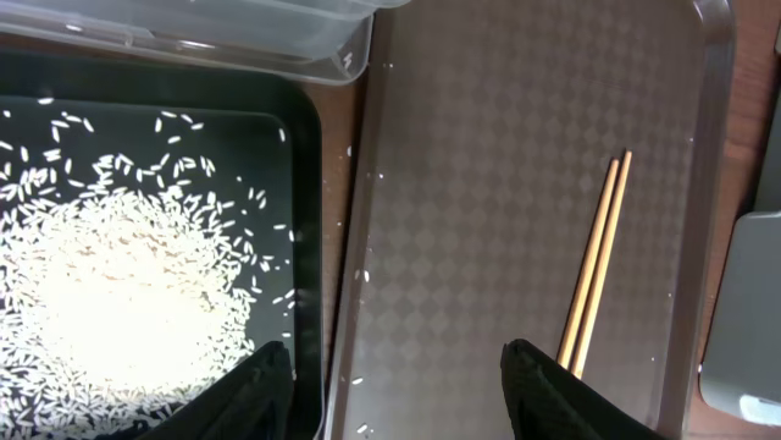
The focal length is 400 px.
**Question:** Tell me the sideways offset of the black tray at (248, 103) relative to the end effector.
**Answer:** 3.0 inches to the left

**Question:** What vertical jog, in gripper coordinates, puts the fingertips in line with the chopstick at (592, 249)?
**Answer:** 3.1 inches down

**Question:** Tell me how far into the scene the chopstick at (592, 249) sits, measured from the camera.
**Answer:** 11.7 inches

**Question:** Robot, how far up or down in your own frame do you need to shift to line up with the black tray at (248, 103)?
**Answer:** 1.4 inches up

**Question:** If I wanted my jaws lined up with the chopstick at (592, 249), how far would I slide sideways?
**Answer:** 5.9 inches to the right

